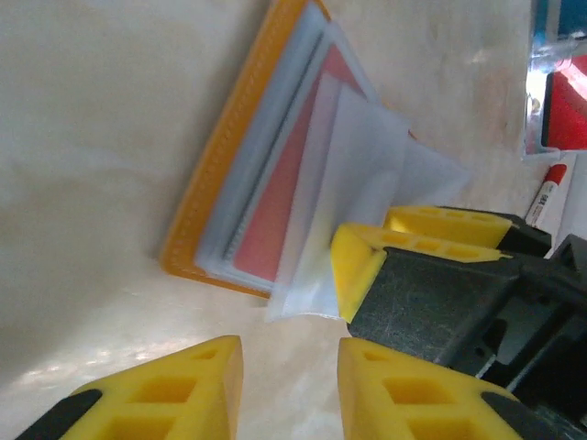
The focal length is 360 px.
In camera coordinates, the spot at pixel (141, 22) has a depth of 9 centimetres.
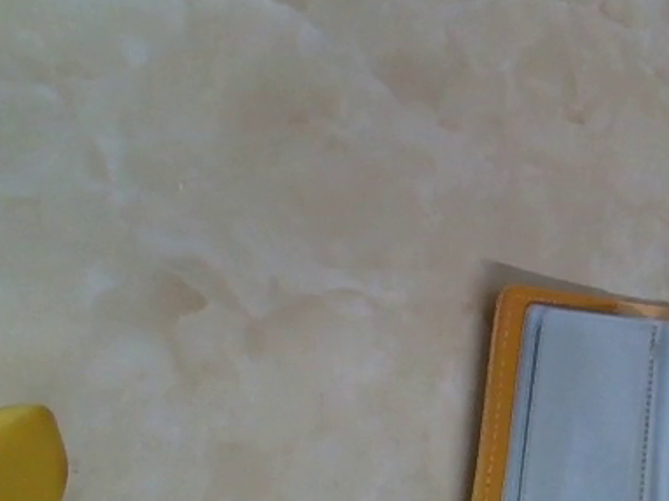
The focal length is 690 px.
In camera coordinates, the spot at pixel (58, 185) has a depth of 15 centimetres.
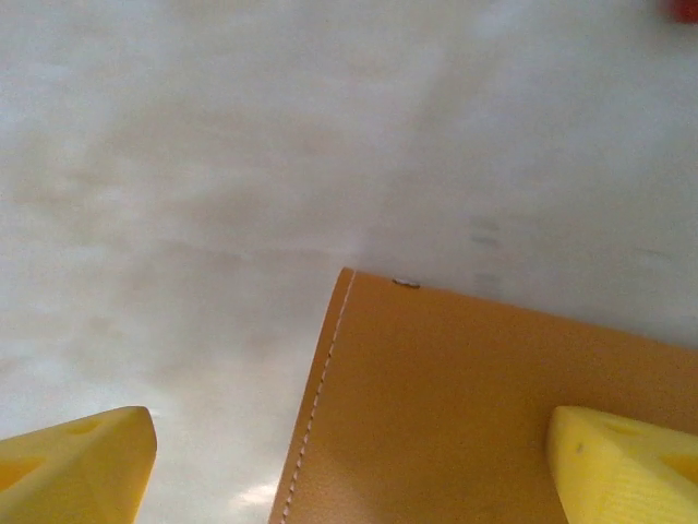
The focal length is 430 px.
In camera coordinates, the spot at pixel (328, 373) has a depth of 11 centimetres.
